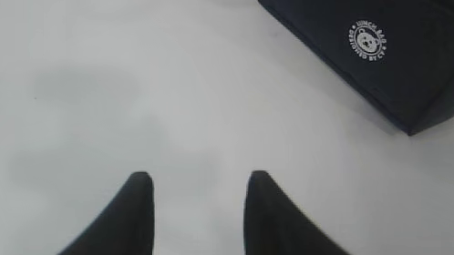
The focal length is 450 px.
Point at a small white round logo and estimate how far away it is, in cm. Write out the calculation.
Location: (366, 38)
Endpoints: (352, 25), (383, 56)
Apparent size = √((383 - 352)² + (56 - 25)²) = 44 px
Physical size ≈ 3.4 cm
Depth = focal length × physical size / apparent size = 450 × 3.4 / 44 = 34.8 cm
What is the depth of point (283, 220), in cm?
9.0
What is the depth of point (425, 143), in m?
0.37
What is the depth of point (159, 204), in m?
0.36
